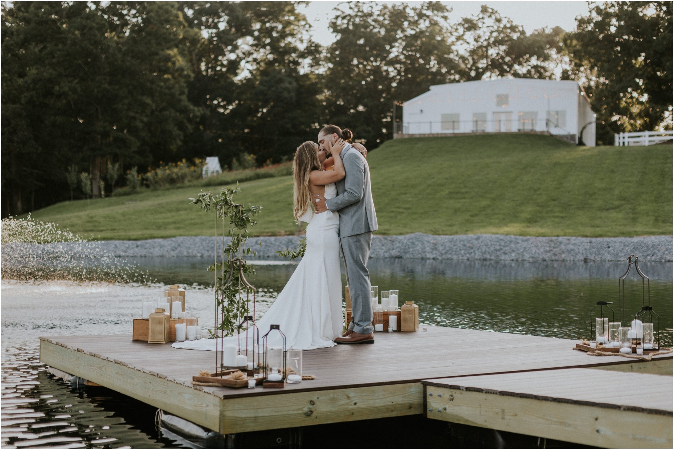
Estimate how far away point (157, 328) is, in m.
7.42
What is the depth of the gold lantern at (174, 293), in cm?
820.3
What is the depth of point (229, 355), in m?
5.57
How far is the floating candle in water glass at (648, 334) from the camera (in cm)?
697.3
